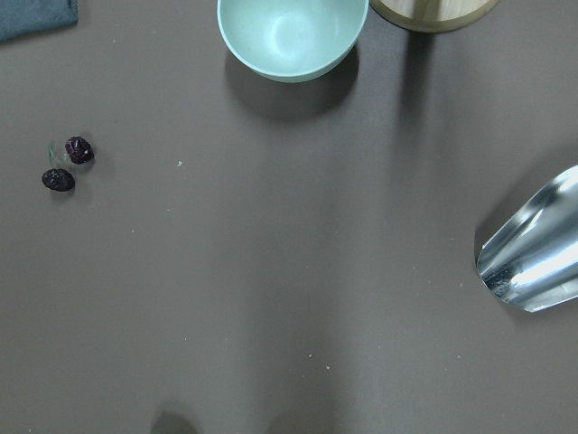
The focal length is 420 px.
Question: Depth check: which is nearer the camera, the metal scoop seen at 533,262 or the spot at 137,84?
Answer: the metal scoop seen at 533,262

Question: How far off is the spot at 264,271 from whoever took this picture?
Answer: around 0.404m

Question: please estimate depth for the spot at 547,189
Answer: around 0.354m

Question: How long would a straight line from the spot at 264,271 to the spot at 137,84 be?
Answer: around 0.238m

